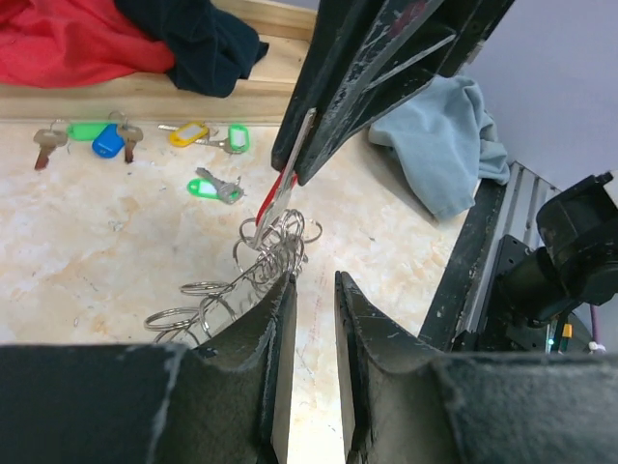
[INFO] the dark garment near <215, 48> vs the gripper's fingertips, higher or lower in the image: higher
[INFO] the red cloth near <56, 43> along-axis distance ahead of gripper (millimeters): 236
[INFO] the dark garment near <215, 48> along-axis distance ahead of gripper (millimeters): 245
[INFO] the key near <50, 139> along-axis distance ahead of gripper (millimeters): 199
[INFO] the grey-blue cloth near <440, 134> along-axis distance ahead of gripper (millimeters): 321
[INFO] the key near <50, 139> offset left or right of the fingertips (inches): left 10
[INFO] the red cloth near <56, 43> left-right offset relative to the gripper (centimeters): left 22
